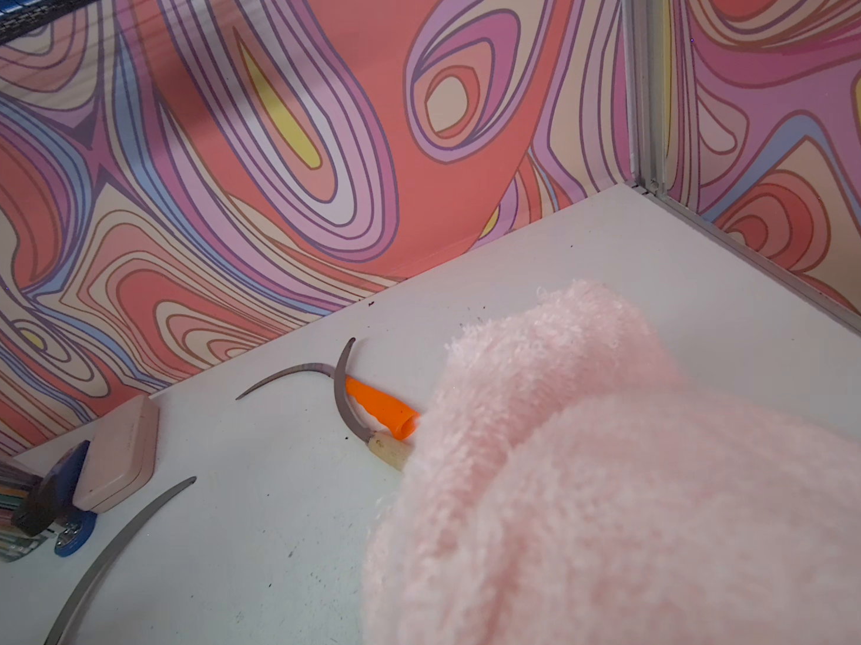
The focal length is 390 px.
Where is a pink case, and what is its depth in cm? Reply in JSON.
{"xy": [119, 466], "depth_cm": 46.3}
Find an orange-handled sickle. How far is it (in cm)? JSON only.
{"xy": [381, 405], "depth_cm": 41.4}
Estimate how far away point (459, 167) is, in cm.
57.0
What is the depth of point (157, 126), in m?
0.474
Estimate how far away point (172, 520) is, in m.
0.420
